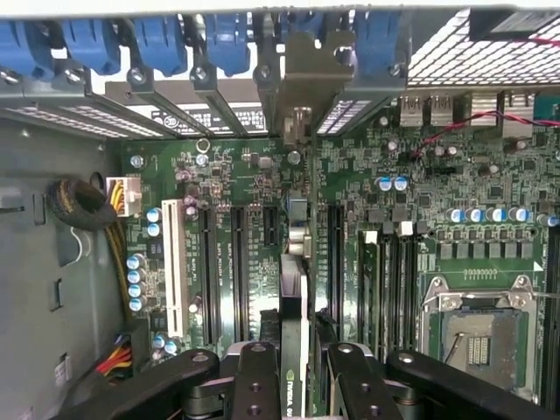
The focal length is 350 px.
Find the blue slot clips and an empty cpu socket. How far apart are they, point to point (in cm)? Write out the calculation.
Blue slot clips: at (227, 39), depth: about 9.3 cm
Empty cpu socket: at (477, 337), depth: about 22.5 cm
Difference across the image: about 19.3 cm
Depth difference = 22.5 - 9.3 = 13.2 cm
Distance = sqrt(difference across the image^2 + depth difference^2) = sqrt(19.3^2 + 13.2^2) = 23.4 cm
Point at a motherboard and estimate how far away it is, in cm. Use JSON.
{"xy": [490, 188], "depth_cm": 21.8}
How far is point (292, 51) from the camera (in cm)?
10.3
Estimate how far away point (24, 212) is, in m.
0.146
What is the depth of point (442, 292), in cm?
22.3
